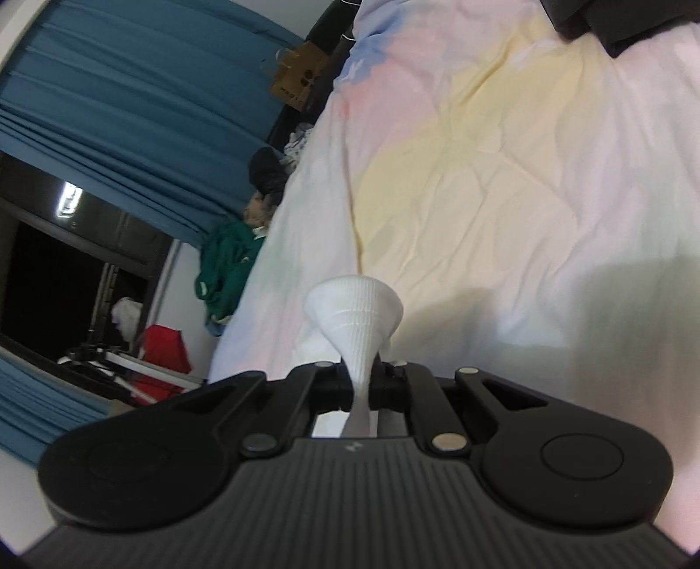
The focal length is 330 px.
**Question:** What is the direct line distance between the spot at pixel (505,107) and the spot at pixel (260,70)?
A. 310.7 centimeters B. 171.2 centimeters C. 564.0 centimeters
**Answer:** B

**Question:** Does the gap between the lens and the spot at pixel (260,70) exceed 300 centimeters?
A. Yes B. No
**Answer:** B

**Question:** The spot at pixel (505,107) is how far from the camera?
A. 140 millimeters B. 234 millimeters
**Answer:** B

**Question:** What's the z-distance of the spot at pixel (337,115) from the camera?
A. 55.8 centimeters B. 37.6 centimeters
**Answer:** A

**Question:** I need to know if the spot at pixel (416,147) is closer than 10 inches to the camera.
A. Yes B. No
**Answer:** B

